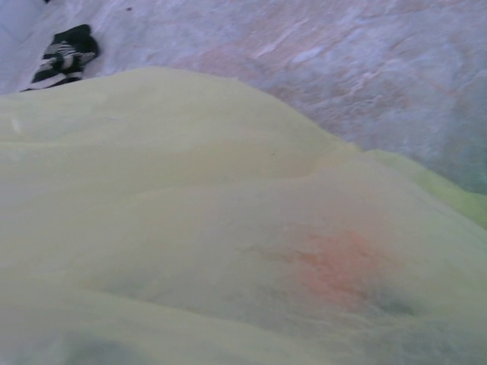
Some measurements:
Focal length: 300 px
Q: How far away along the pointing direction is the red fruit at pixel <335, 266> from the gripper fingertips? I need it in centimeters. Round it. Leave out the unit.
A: 10
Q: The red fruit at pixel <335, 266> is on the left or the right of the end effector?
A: right
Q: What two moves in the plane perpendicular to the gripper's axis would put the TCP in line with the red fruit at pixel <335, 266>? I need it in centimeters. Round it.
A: right 6 / down 8
